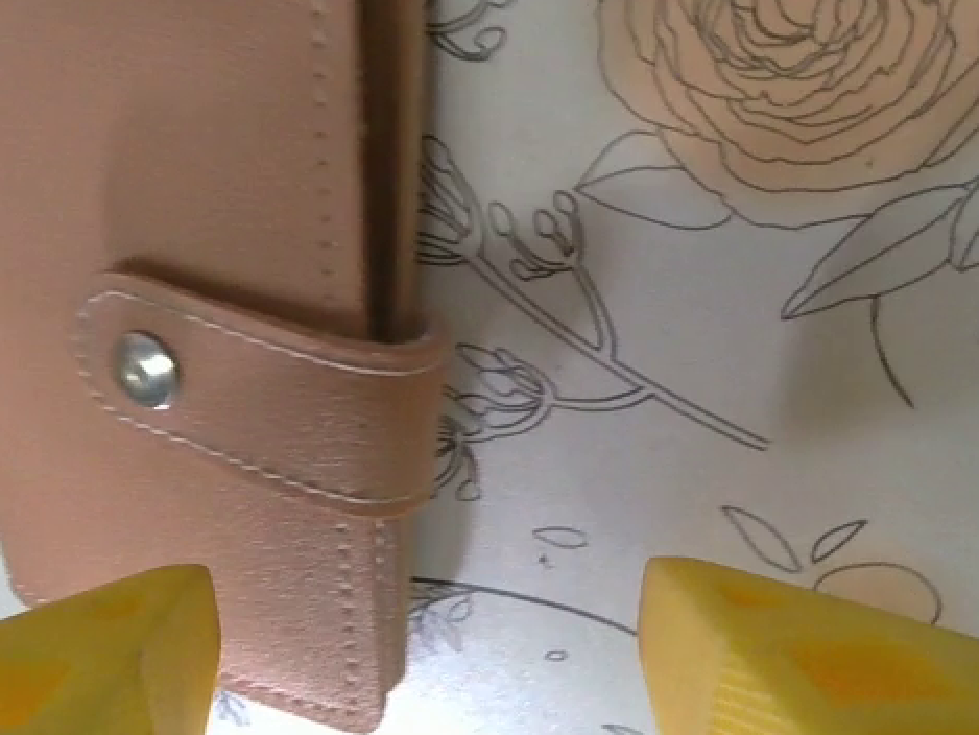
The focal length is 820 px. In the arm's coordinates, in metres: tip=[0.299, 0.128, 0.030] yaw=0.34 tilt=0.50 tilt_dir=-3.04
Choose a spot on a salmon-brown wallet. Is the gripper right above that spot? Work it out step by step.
Salmon-brown wallet: pixel (159, 92)
Where the gripper would land: (490, 518)
Offset right in the image ≈ -0.031 m
Offset up in the image ≈ 0.056 m
Image right, in the arm's axes = (cos(yaw), sin(yaw)) = (cos(0.34), sin(0.34)) = (0.943, 0.333)
Image up, in the arm's axes = (-sin(yaw), cos(yaw)) = (-0.333, 0.943)
Move = offset right × image right + offset up × image up = -0.031 × (0.943, 0.333) + 0.056 × (-0.333, 0.943) = (-0.048, 0.042) m
Goal = tip + move = (0.299, 0.128) + (-0.048, 0.042) = (0.251, 0.170) m
Distance to move = √((-0.048)² + 0.042²) = 0.064 m
Lined up (within 0.02 m)? 0.064 ≥ 0.02, so no
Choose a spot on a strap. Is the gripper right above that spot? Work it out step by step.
Strap: pixel (322, 416)
Where the gripper would land: (490, 518)
Offset right in the image ≈ -0.013 m
Offset up in the image ≈ 0.021 m
Image right, in the arm's axes = (cos(yaw), sin(yaw)) = (cos(0.34), sin(0.34)) = (0.943, 0.333)
Image up, in the arm's axes = (-sin(yaw), cos(yaw)) = (-0.333, 0.943)
Move = offset right × image right + offset up × image up = -0.013 × (0.943, 0.333) + 0.021 × (-0.333, 0.943) = (-0.019, 0.015) m
Goal = tip + move = (0.299, 0.128) + (-0.019, 0.015) = (0.280, 0.143) m
Distance to move = √((-0.019)² + 0.015²) = 0.024 m
Lined up (within 0.02 m)? 0.024 ≥ 0.02, so no
